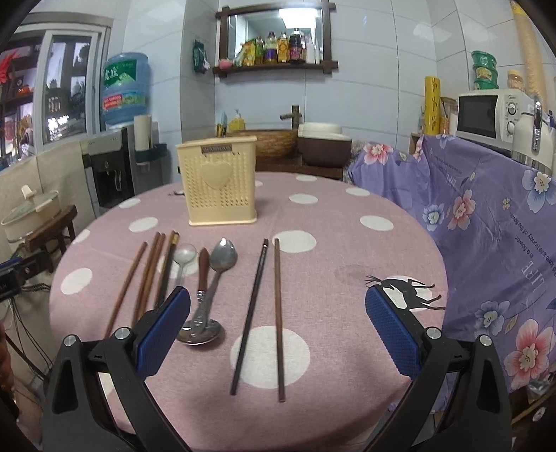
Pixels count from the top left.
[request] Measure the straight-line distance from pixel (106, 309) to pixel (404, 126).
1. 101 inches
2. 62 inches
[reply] 2. 62 inches
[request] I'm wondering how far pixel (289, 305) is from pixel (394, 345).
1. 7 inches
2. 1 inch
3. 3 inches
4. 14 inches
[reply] 1. 7 inches
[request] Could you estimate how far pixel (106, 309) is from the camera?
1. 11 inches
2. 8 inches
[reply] 2. 8 inches
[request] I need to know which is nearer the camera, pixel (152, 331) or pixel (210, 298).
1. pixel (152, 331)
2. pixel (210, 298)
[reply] 1. pixel (152, 331)
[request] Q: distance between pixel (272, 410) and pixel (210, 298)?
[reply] 6 inches.
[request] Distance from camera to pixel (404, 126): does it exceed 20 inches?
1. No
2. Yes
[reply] 2. Yes
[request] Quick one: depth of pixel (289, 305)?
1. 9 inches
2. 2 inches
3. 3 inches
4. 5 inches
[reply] 1. 9 inches
